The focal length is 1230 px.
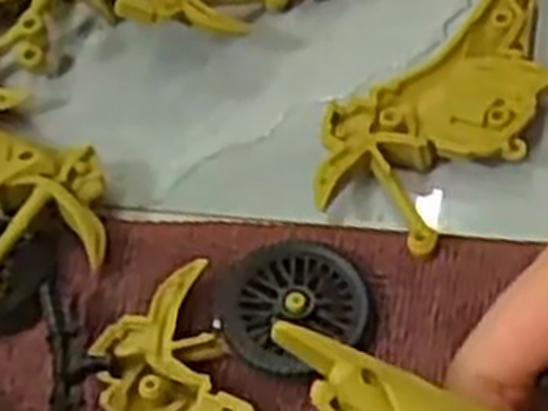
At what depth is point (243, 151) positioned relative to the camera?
14.27 inches

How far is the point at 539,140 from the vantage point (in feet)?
1.13

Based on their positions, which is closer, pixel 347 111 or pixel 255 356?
pixel 255 356

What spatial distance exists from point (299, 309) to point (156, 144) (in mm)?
82

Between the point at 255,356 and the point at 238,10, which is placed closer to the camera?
the point at 255,356

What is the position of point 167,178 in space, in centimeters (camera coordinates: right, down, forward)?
(-3.0, -0.8, 36.1)

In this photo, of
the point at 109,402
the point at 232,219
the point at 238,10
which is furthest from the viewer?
the point at 238,10

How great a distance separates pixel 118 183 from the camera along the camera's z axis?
0.36m

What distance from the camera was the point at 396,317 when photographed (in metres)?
0.32

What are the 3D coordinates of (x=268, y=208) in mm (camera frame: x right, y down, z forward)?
(-1, 1, 350)

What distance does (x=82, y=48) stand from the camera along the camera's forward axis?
0.39m

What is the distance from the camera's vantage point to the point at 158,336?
313 millimetres

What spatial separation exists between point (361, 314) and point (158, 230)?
0.07 meters

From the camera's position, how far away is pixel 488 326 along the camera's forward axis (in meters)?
0.23

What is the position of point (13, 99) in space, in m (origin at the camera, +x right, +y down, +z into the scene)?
(-0.076, -0.031, 0.373)

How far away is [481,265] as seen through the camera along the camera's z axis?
321 millimetres

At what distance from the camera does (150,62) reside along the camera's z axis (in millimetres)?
382

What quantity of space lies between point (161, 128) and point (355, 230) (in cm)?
7.0

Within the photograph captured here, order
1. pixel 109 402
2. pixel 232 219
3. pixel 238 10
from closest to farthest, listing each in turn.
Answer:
pixel 109 402 → pixel 232 219 → pixel 238 10

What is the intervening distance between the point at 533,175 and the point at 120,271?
116 mm

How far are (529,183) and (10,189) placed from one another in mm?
141

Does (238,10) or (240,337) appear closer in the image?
(240,337)
